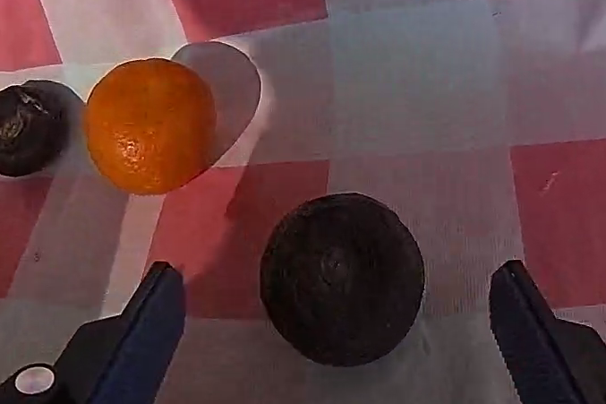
Which side of the small dark fruit located at (342,268) is the orange located at (148,118) not on, left or right?

right

If this photo were printed on thin paper and viewed from the front, which side would the orange located at (148,118) be on, right or left?

left

